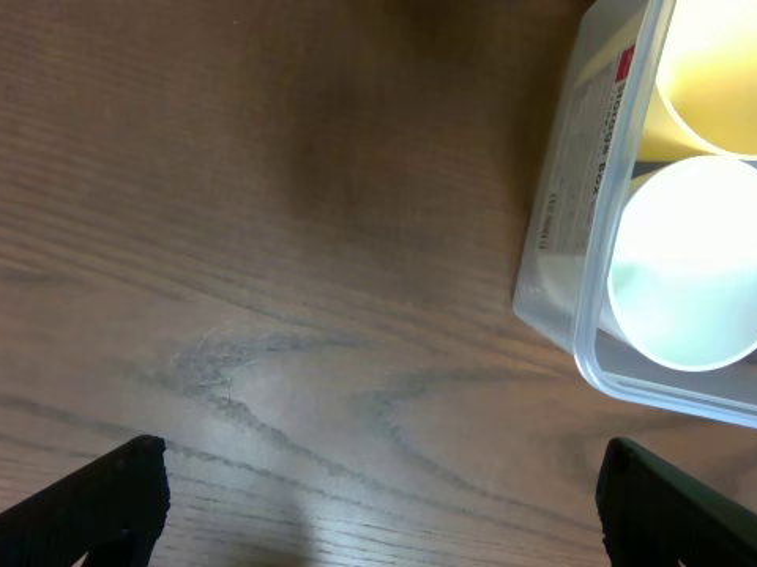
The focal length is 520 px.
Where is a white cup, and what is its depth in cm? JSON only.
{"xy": [704, 281], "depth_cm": 19.3}
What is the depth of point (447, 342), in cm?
26.8
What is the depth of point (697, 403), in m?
0.174
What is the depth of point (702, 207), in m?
0.186
